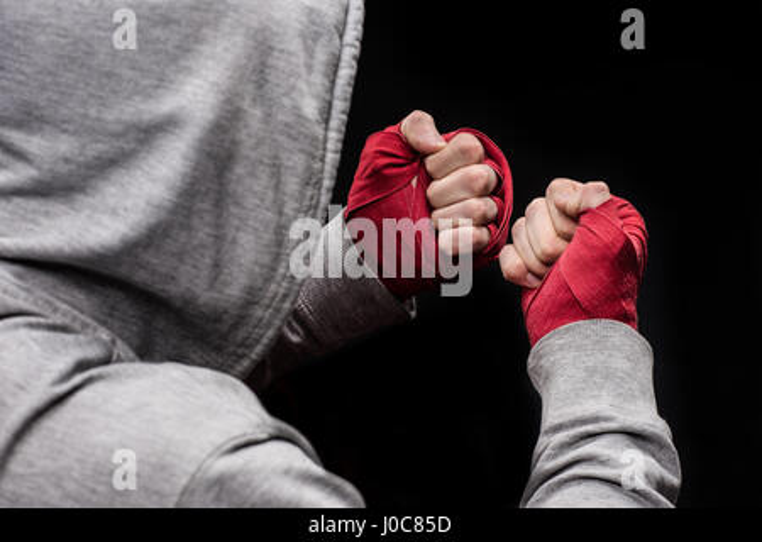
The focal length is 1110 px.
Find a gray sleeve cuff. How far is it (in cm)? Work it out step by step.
Position in the image: (593, 368)
Edges: (529, 368), (652, 368)
Apparent span = 652 - 529 = 123 px
Actual span ~ 9.2 cm
Depth = focal length * actual span / apparent span = 1110 * 9.2 / 123 = 83.0 cm
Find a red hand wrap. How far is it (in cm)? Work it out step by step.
Position in the image: (414, 205)
Edges: (356, 175), (503, 244)
Apparent span = sqrt((503 - 356)**2 + (244 - 175)**2) = 162 px
Actual span ~ 12.7 cm
Depth = focal length * actual span / apparent span = 1110 * 12.7 / 162 = 87.0 cm
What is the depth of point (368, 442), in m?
0.95
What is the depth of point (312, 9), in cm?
69.1
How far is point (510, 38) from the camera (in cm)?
99.8
